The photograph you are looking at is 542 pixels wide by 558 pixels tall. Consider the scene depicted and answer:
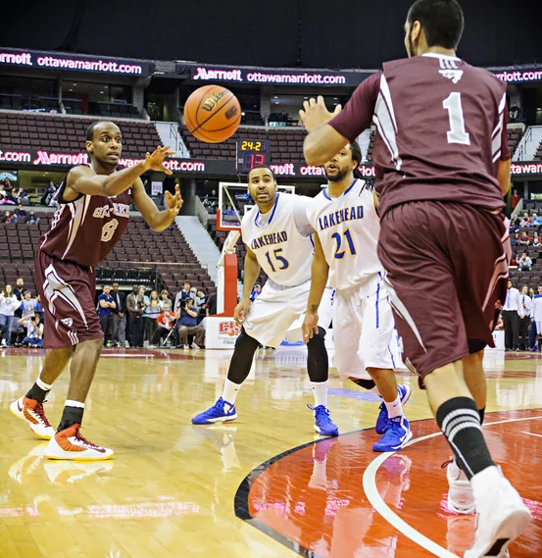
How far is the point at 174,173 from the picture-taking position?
33.8 m

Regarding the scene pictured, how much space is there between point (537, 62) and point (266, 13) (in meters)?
13.7

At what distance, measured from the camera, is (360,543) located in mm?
2673

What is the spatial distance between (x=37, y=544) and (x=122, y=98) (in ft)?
122

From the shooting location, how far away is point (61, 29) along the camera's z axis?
35673 millimetres

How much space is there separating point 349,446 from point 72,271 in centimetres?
210

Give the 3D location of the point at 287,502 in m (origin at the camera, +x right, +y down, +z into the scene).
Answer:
(0.07, 0.98, 3.28)

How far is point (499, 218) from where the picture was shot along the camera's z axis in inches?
105

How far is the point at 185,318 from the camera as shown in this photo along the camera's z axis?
18.2m

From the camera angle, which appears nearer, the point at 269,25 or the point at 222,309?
the point at 222,309

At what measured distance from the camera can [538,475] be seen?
12.9 ft

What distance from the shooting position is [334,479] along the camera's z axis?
3813mm

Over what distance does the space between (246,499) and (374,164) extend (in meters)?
1.58

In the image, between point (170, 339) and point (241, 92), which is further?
point (241, 92)

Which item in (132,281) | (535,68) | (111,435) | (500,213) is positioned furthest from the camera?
(535,68)

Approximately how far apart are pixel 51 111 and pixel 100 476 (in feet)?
109

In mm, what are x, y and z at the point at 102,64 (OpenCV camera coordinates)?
(-7677, -9774, 34151)

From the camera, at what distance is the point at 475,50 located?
3768cm

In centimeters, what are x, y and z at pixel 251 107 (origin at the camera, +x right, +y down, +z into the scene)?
(-101, -886, 3871)

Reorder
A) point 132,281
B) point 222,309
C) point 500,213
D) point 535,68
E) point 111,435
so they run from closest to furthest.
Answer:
point 500,213
point 111,435
point 222,309
point 132,281
point 535,68

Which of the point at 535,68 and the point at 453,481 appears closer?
the point at 453,481

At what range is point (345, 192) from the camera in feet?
16.4

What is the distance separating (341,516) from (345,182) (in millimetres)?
2548
